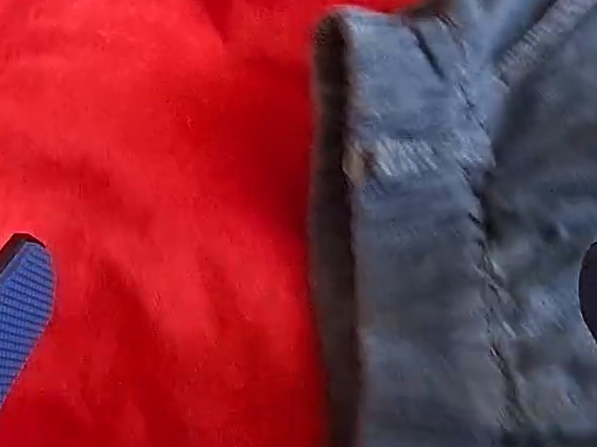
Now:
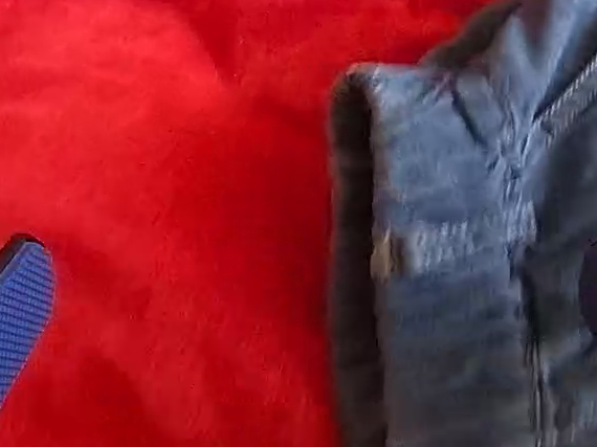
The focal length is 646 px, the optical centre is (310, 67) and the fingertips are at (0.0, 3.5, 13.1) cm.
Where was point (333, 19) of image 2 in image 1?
out of view
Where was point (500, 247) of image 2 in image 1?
[456, 162]
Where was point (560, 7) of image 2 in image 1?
out of view
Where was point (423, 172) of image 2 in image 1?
[390, 93]
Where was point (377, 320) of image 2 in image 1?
[351, 225]
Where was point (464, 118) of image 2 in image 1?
[424, 50]
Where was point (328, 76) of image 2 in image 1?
[310, 27]
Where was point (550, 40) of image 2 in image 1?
out of view
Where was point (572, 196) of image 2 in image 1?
[525, 131]
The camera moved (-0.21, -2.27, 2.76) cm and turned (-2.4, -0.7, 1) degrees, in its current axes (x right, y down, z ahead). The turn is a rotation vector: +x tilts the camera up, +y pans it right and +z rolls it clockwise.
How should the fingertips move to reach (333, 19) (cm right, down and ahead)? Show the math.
Same point in image 1: out of view, so can't triangulate
Depth by eye: about 20.1 cm
Right of the camera = (x - centre x) * depth / focal length = (333 - 310) * 20.1 / 646 = 0.7 cm
Down from the camera = (y - centre y) * depth / focal length = (19 - 67) * 20.1 / 646 = -1.5 cm
Offset = (right, down, depth) - fingertips = (0.7, -1.5, 20.1) - (0.0, 3.5, 13.1) = (0.7, -5.0, 7.0) cm
Would closing now pinch that exact spot? no
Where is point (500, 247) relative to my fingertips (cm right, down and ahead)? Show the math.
Same point in image 1: (456, 162)
Lens distortion: noticeable, but triangulation still works here
Corrected for the turn = (456, 162) rotated by (2.4, 0.7, -1) degrees = (465, 132)
Disparity in y = 132 - 247 = -115 px
Pixels from centre = 132 - 67 = 65 px
Depth = (focal length * move down - pixels from centre * move ahead) / disparity = (646 * (-2.27) - 65 * 2.76) / (-115) = (-1466.42 - 179.4) / (-115) = -1645.82 / (-115) = 14.3 cm
Right of the camera: about 4.5 cm
Down from the camera: about 4.2 cm
Offset = (right, down, depth) - fingertips = (4.5, 4.2, 14.3) - (0.0, 3.5, 13.1) = (4.5, 0.7, 1.2) cm
Would closing now pinch that exact spot? maybe
